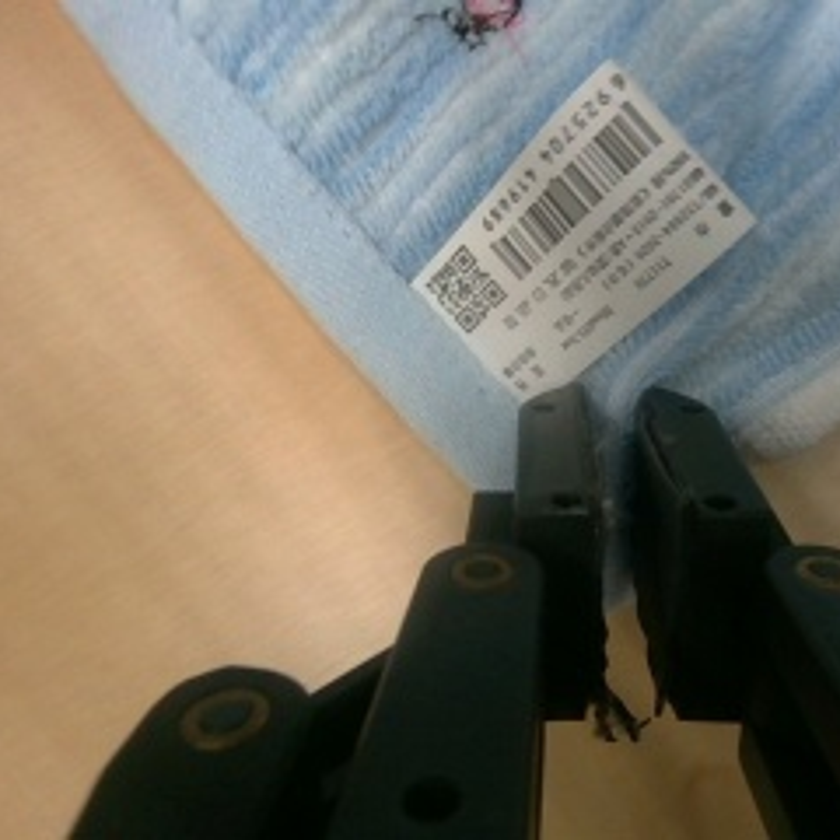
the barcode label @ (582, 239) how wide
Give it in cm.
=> That'd be about 2.6 cm.
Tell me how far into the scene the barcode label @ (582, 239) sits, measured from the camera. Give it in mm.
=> That's 98 mm.
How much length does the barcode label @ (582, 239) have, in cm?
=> Probably 3.8 cm.
